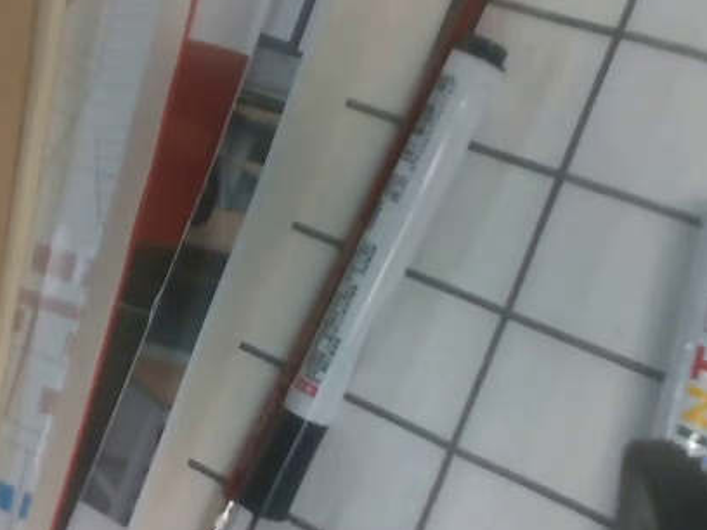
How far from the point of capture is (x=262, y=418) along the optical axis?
0.300 metres

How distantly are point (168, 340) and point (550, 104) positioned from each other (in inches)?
4.74

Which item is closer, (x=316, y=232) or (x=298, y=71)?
(x=298, y=71)

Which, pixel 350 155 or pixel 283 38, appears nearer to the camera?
pixel 283 38

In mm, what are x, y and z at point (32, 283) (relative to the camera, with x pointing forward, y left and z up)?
(289, 88, -5)

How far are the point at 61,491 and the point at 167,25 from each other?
0.130m

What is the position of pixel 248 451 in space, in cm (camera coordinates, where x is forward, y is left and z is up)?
(30.0, 3.0, -5.4)

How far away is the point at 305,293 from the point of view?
0.306m

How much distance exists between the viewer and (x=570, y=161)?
280 millimetres

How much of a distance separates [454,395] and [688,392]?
2.54 inches

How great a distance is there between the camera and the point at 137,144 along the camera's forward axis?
280 mm

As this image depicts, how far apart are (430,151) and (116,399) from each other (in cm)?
10.8

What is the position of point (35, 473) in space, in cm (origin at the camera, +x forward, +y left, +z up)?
(28.6, 8.7, -5.7)

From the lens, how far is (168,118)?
0.285 metres

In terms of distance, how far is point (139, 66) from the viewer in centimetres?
27.9

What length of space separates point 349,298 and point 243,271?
3.1 centimetres

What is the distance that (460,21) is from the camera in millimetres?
290

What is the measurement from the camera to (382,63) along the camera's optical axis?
30.6 centimetres

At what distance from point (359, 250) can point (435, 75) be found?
53mm

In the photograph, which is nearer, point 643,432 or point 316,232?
point 643,432

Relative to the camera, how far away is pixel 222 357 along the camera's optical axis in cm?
30.3
